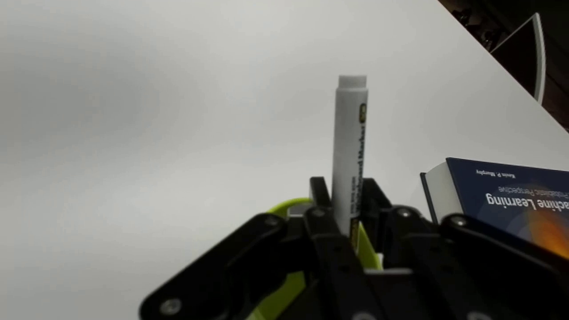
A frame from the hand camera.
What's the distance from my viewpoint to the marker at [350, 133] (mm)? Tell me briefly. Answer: The camera sees the marker at [350, 133] at a depth of 145 mm.
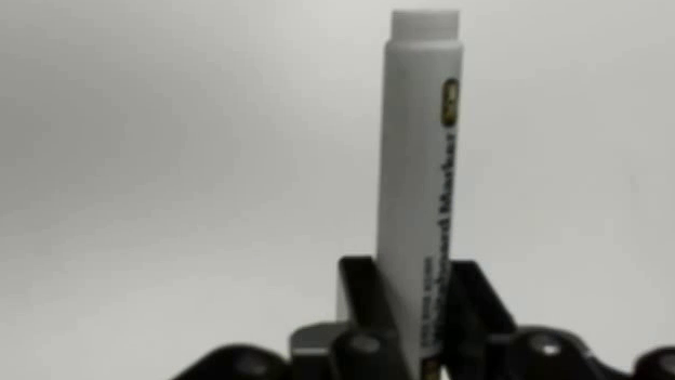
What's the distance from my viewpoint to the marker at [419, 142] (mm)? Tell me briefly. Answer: The camera sees the marker at [419, 142] at a depth of 154 mm.
